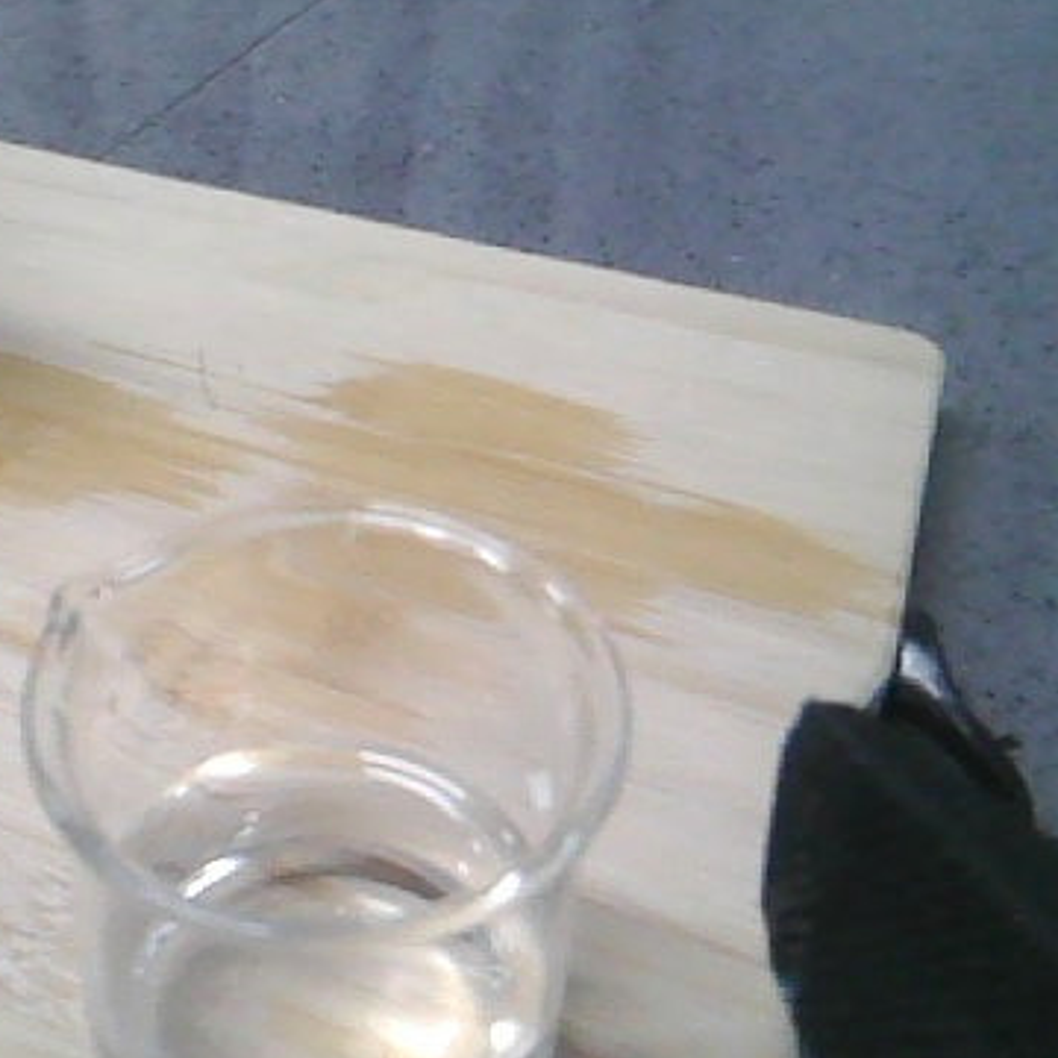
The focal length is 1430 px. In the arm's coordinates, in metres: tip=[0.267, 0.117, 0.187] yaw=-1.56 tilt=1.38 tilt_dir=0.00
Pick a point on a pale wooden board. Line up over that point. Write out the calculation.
Pale wooden board: at (22, 357)
Going straight down, the gripper lands: below the image
Error right in the image ≈ -0.057 m
Error up in the image ≈ 0.153 m
Image right, in the arm's axes = (cos(yaw), sin(yaw)) = (cos(-1.56), sin(-1.56)) = (0.011, -1.000)
Image up, in the arm's axes = (-sin(yaw), cos(yaw)) = (1.000, 0.011)
Move = error right · image right + error up · image up = -0.057 · (0.011, -1.000) + 0.153 · (1.000, 0.011) = (0.152, 0.059) m
Goal = tip + move = (0.267, 0.117) + (0.152, 0.059) = (0.419, 0.176) m
Distance to move = √(0.152² + 0.059²) = 0.163 m
Lined up already (within 0.02 m)? 0.163 ≥ 0.02, so no
